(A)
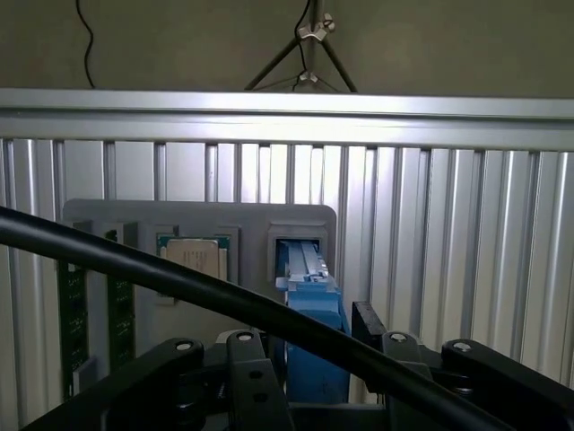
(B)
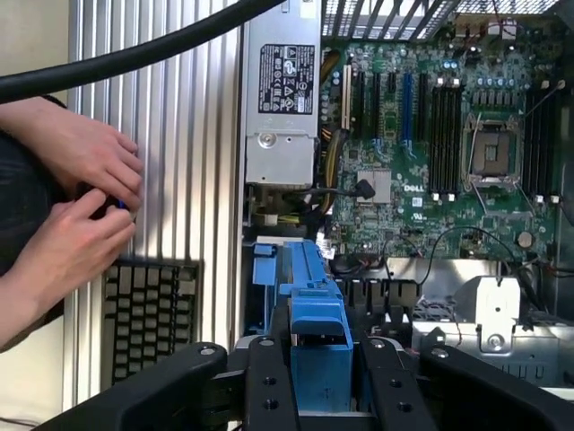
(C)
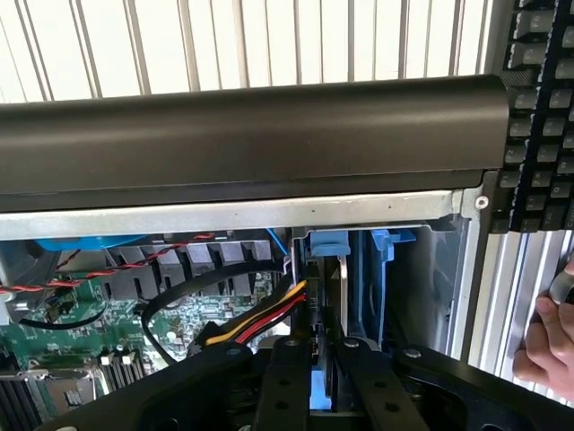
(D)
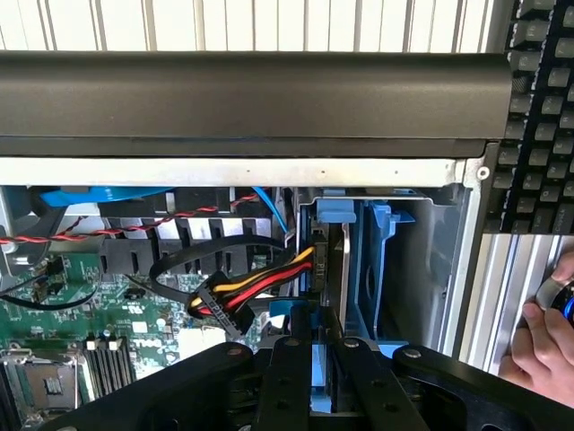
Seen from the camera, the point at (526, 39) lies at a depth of 24.4 cm.
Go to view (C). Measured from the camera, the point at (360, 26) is 26.4 cm away.
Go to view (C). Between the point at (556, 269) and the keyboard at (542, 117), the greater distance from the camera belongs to the point at (556, 269).
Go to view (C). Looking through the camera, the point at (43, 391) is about 36.3 cm away.
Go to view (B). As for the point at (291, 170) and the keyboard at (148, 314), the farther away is the keyboard at (148, 314).
